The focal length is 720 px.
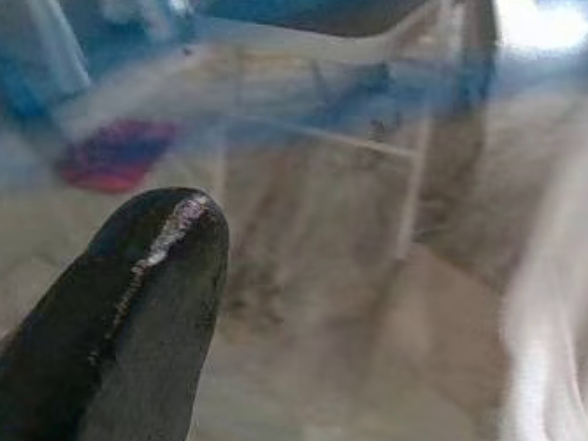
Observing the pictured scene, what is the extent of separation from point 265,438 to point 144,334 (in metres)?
0.93

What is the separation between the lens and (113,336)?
0.07 metres

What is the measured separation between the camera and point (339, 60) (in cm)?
103.6

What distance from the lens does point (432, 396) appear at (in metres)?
0.97

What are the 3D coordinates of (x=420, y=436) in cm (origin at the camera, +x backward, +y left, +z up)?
(-93.4, -16.8, -28.6)

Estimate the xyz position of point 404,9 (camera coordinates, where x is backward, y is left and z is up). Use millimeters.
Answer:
(-1087, -172, 330)

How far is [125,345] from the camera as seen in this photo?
0.07 meters

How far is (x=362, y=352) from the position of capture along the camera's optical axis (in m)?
1.05

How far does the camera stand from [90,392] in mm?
64

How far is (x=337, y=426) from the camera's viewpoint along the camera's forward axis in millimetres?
963

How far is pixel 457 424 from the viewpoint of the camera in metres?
0.94

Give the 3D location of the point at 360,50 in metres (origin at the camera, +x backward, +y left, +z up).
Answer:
(-1.015, -0.097, 0.246)

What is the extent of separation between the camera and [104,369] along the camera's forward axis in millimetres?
66
